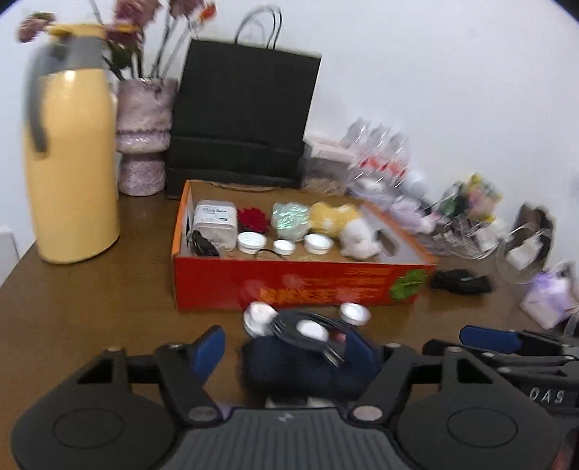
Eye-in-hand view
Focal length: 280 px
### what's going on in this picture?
a dark gripper is reaching over a brown table that has a red-sided box of small items on it, with a tall yellow container, a vase of flowers and other clutter around it.

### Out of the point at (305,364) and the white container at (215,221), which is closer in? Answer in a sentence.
Comparing how far the point at (305,364) and the white container at (215,221) are from the camera, the nearer is the point at (305,364).

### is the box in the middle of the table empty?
no, it has several things in it

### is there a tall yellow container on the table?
yes, on the left

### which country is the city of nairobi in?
kenya

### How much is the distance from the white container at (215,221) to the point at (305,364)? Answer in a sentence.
Measured point to point, the white container at (215,221) and the point at (305,364) are 0.24 metres apart.

